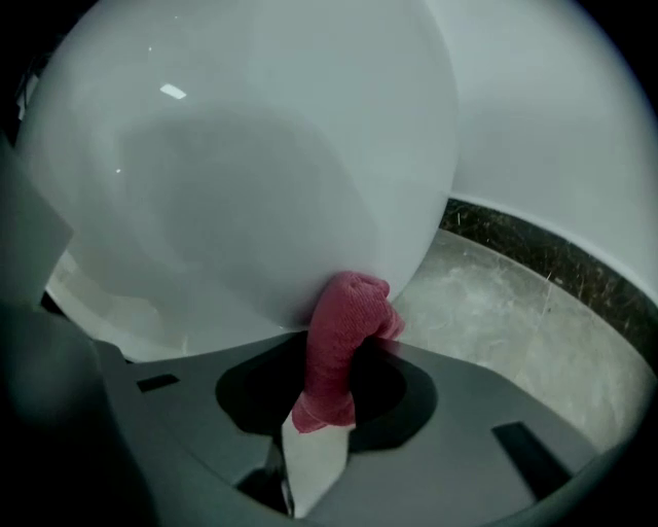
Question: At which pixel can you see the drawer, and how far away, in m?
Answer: I don't see any drawer in this image.

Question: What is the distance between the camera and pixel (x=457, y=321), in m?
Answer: approximately 0.194 meters

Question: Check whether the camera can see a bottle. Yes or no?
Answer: no

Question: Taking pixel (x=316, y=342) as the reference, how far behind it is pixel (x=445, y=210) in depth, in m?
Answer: approximately 0.254 meters

